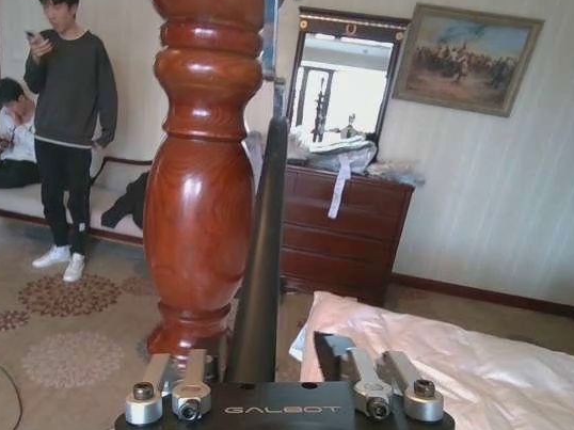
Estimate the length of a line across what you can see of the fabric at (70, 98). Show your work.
Real size ≈ 56.7 cm
Endpoints: (70, 40), (70, 143)
Size in the image = 143 - 40 = 103 px
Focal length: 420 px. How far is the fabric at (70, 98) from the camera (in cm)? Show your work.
Distance from the camera = focal length · real size / size in the image = 420 · 56.7 / 103 = 231.2 cm
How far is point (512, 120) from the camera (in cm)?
293.8
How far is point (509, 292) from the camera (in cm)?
332.5
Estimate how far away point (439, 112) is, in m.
2.999
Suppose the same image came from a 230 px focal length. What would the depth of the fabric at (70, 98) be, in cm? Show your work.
Distance from the camera = focal length · real size / size in the image = 230 · 56.7 / 103 = 126.6 cm
